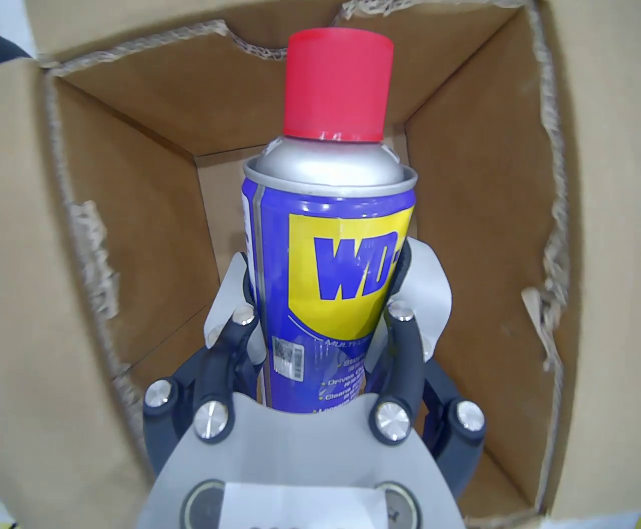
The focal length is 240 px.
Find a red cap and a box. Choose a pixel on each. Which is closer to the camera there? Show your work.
Red cap: pixel (339, 70), depth ≈ 6.3 cm
Box: pixel (141, 112), depth ≈ 14.2 cm
Compare the depths: 6.3 < 14.2
Answer: red cap
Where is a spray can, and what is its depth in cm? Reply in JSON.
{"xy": [328, 199], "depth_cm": 6.6}
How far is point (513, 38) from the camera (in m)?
0.102
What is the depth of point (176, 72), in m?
0.115
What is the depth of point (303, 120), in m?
0.071
